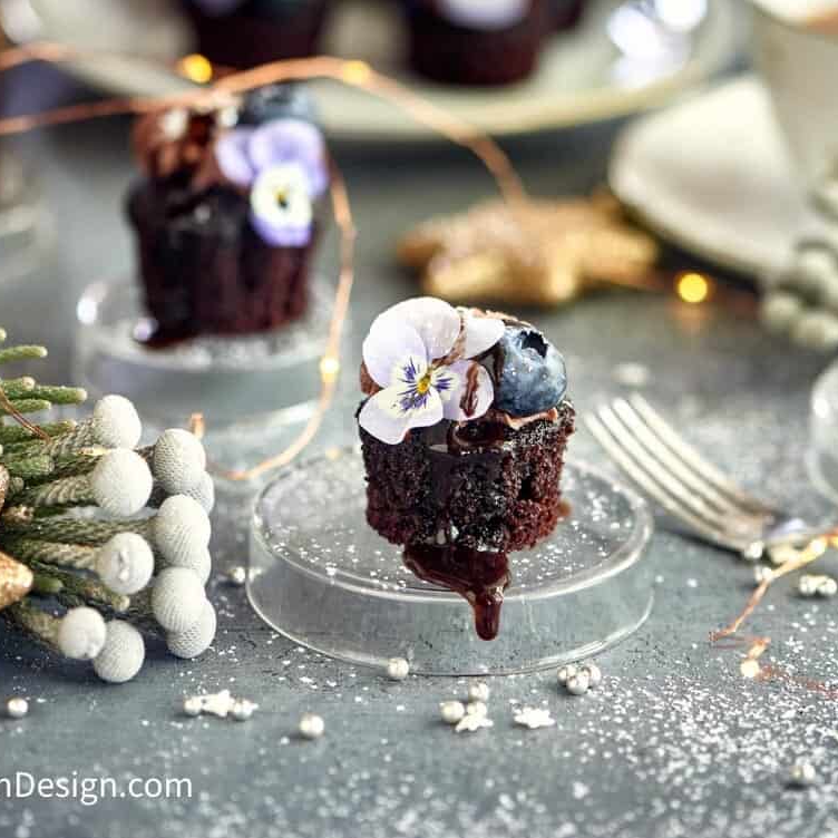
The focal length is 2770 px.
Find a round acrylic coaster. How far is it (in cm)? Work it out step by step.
Location: (428, 617)
Opposite edges: (251, 565), (652, 590)
Size in the image = sqrt((652 - 251)^2 + (590 - 565)^2) = 402 px
Actual size ≈ 6.8 cm
Distance from the camera = focal length * actual size / size in the image = 2770 * 6.8 / 402 = 46.9 cm
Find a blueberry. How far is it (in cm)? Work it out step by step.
Location: (528, 373)
Opposite edges: (524, 325), (532, 415)
Size in the image = sqrt((532 - 524)^2 + (415 - 325)^2) = 90 px
Actual size ≈ 1.5 cm
Distance from the camera = focal length * actual size / size in the image = 2770 * 1.5 / 90 = 46.2 cm
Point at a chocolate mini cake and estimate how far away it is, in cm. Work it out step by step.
Location: (461, 442)
Opposite edges: (445, 303), (485, 637)
Size in the image = sqrt((485 - 445)^2 + (637 - 303)^2) = 336 px
Actual size ≈ 5.6 cm
Distance from the camera = focal length * actual size / size in the image = 2770 * 5.6 / 336 = 46.2 cm
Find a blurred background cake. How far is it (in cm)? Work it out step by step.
Location: (229, 214)
Opposite edges: (198, 334), (257, 91)
Size in the image = sqrt((257 - 198)^2 + (334 - 91)^2) = 250 px
Actual size ≈ 4.9 cm
Distance from the camera = focal length * actual size / size in the image = 2770 * 4.9 / 250 = 54.3 cm
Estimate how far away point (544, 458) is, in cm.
46.9
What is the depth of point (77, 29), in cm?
68.7
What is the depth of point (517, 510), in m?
0.470
